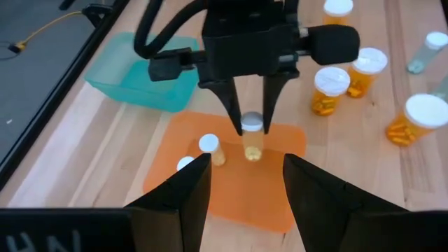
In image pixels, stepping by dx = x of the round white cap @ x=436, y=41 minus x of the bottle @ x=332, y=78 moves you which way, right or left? Right
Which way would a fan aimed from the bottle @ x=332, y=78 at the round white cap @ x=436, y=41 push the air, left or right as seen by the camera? Right
